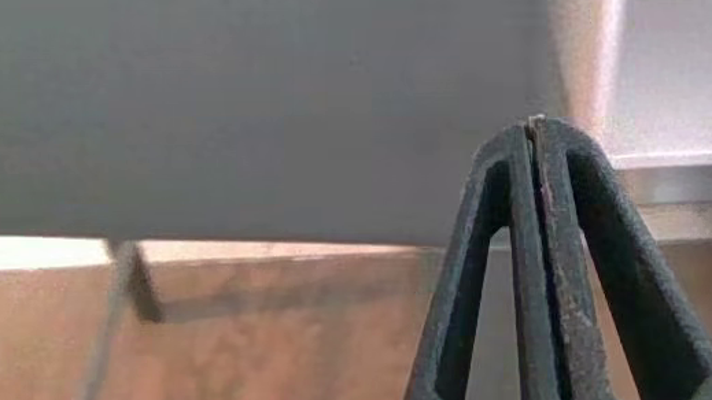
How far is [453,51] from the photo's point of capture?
0.764 ft

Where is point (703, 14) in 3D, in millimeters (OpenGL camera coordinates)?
(451, 241, -1095)

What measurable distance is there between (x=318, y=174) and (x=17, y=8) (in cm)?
9.1

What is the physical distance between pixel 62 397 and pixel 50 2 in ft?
2.518

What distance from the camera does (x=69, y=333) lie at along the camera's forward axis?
987 mm

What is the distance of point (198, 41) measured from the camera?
0.239 meters

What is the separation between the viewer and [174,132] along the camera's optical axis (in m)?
0.262

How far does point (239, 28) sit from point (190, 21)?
13 millimetres

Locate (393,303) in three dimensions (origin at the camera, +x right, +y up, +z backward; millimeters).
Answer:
(45, -111, -965)

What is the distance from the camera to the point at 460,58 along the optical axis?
0.235 m

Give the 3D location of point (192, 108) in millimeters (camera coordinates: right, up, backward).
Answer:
(-44, 26, -255)

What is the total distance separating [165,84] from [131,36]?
1.6 centimetres

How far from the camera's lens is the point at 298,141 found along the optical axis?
260 mm

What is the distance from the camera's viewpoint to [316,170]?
0.876 ft

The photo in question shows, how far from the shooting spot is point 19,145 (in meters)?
0.272

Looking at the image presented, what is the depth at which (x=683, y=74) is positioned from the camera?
3.316 feet
